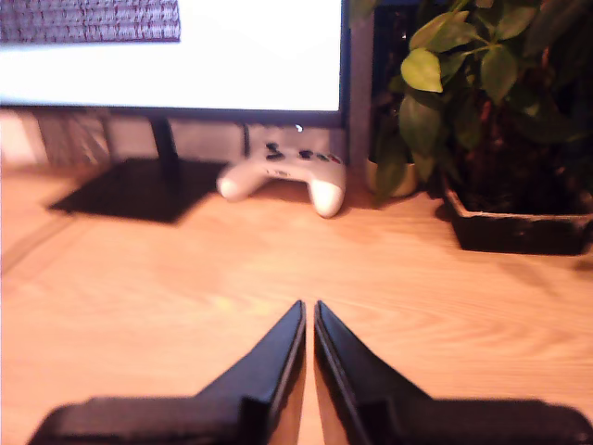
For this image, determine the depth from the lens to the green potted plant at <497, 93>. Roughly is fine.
Close to 0.33 m.

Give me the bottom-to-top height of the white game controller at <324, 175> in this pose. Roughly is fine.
Its top is 0.05 m up.

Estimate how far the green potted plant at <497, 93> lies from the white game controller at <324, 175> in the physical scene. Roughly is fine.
Around 0.20 m, point to point.

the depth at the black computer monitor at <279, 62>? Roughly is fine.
Around 0.39 m.

